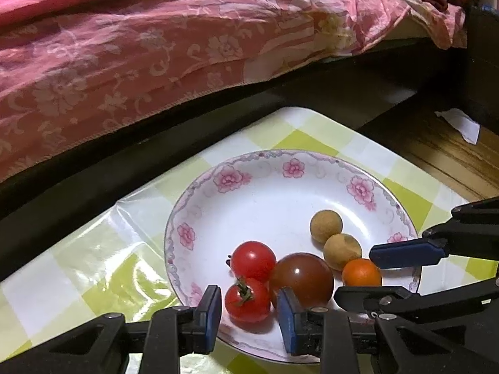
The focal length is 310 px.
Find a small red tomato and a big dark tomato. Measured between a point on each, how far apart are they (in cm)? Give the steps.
Small red tomato: at (248, 301), depth ~ 17.6 cm
Big dark tomato: at (303, 279), depth ~ 17.6 cm
Offset in the image plane ~ 3.4 cm
Depth offset = 17.6 - 17.6 = 0.0 cm
Distance = sqrt(offset in the image plane**2 + depth offset**2) = sqrt(3.4**2 + 0.0**2) = 3.4 cm
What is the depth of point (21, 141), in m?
0.187
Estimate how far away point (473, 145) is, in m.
0.889
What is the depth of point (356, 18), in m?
0.374
